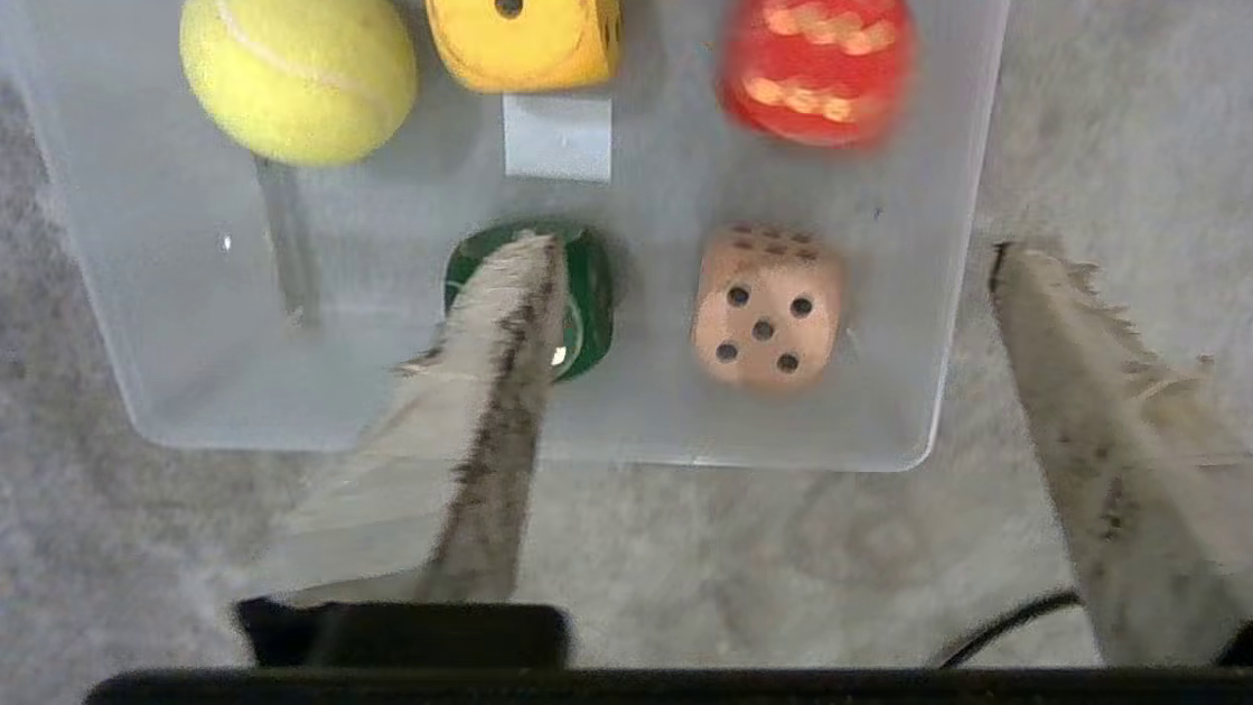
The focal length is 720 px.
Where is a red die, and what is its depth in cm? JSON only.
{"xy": [816, 49], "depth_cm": 22.4}
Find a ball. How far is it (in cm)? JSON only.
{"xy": [296, 55], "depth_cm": 22.0}
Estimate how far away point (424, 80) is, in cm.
27.2
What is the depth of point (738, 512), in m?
0.34
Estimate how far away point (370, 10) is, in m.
0.23
